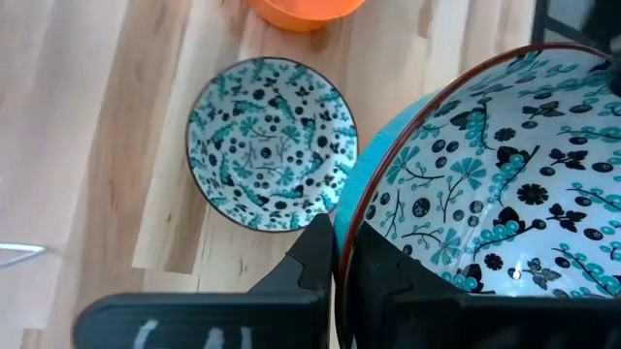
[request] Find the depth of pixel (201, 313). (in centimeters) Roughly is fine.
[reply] 3 centimeters
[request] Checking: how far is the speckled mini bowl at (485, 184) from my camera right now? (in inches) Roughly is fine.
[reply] 5 inches
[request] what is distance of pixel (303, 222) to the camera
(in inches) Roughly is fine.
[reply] 9 inches
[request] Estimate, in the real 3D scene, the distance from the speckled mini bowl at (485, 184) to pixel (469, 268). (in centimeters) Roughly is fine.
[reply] 4 centimeters
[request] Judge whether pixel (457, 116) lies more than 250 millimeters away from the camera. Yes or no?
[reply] No
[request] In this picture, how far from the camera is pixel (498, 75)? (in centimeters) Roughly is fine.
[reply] 9 centimeters
